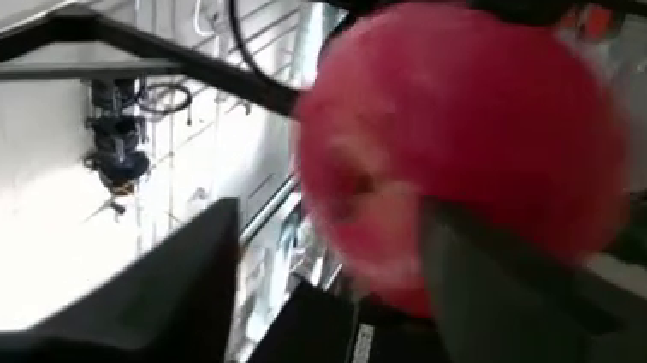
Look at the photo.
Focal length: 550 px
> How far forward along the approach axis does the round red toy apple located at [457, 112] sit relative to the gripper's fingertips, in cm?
Around 0.8 cm to go.
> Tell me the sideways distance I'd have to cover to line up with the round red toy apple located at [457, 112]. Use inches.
1.0 in right, approximately.
